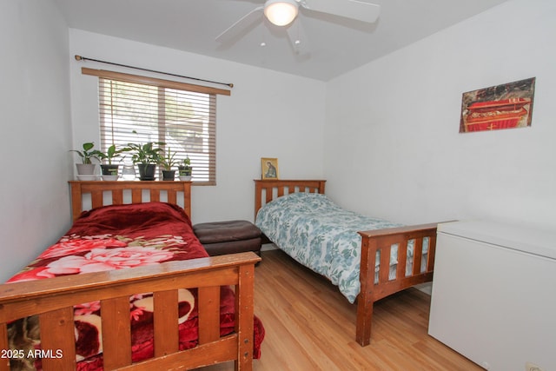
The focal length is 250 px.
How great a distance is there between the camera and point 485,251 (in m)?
1.38

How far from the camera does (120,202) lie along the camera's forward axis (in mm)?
2434

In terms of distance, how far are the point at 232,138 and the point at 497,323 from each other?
9.17ft

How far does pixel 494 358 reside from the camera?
1.33 metres

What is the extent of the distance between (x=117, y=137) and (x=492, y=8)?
11.2ft

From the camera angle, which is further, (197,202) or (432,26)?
(197,202)

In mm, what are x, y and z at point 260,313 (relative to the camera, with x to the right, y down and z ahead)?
(-136, 978, 1905)

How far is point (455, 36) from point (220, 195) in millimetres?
2768

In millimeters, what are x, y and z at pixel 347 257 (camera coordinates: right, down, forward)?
(484, 505, 1744)

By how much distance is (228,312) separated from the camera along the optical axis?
1.08 m

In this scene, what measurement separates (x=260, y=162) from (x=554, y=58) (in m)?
2.66

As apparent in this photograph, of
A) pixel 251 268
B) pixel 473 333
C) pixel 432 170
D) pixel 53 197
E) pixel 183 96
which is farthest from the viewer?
pixel 183 96

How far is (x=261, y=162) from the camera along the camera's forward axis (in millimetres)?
3270

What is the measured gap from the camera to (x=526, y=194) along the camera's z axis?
5.52 ft

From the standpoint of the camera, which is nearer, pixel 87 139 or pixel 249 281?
pixel 249 281

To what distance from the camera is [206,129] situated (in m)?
2.98

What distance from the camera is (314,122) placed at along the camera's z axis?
361cm

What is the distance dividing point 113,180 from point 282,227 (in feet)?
5.64

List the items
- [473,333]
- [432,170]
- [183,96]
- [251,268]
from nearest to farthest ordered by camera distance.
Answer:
[251,268], [473,333], [432,170], [183,96]

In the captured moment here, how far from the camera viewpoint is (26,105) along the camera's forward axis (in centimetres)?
145

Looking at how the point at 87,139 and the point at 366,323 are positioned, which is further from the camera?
the point at 87,139

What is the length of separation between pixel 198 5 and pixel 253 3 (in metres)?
0.44

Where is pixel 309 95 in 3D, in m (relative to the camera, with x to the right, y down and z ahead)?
(0.45, -1.28, 3.54)
